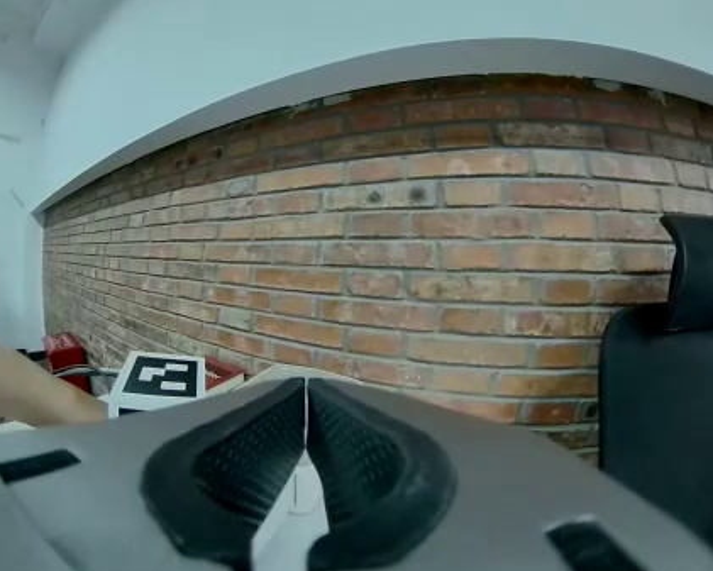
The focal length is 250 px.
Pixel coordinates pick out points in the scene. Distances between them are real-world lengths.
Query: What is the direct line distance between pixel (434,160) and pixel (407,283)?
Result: 0.243 meters.
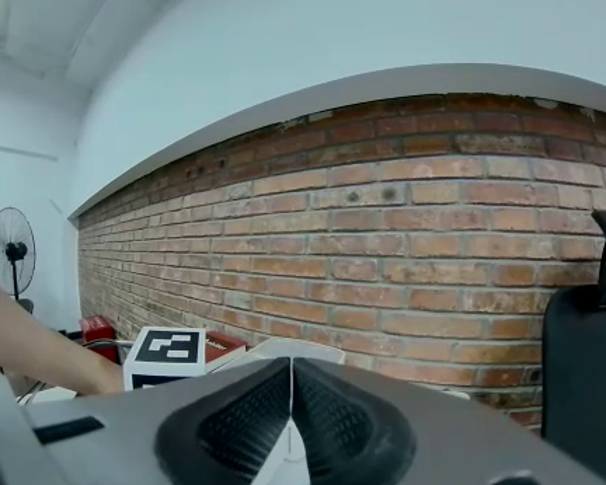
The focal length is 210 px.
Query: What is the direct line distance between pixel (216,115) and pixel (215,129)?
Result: 0.049 meters.
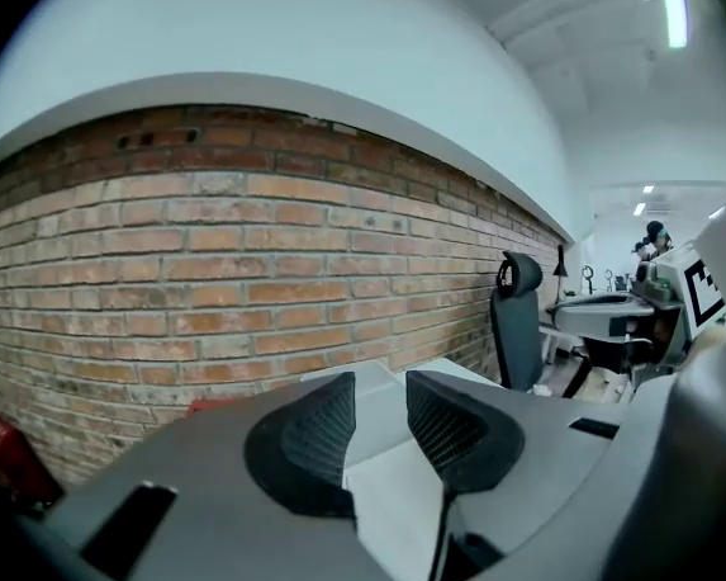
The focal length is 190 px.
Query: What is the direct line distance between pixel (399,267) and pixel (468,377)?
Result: 0.396 meters.
